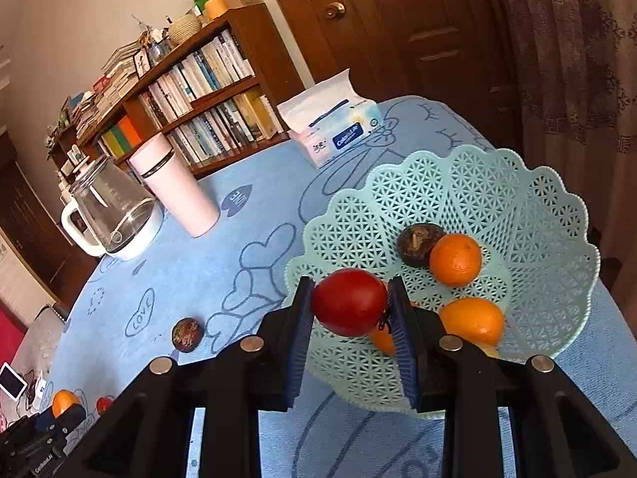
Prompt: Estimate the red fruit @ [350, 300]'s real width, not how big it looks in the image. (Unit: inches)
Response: roughly 1.0 inches

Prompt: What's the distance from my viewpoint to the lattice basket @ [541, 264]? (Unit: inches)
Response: roughly 7.1 inches

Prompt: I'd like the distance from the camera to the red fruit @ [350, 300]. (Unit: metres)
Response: roughly 0.105 metres

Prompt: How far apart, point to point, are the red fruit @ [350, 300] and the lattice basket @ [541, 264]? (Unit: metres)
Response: roughly 0.153 metres

